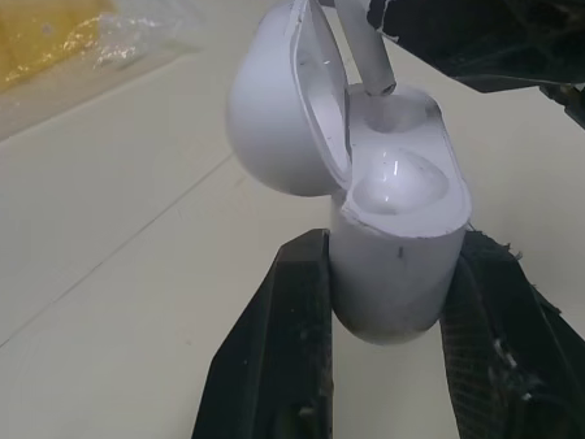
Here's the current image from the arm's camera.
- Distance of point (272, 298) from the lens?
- approx. 0.069 meters
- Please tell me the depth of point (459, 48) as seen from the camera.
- approx. 0.079 meters
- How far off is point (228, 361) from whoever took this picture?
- approx. 0.066 meters
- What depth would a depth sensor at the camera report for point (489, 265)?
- approx. 0.071 meters
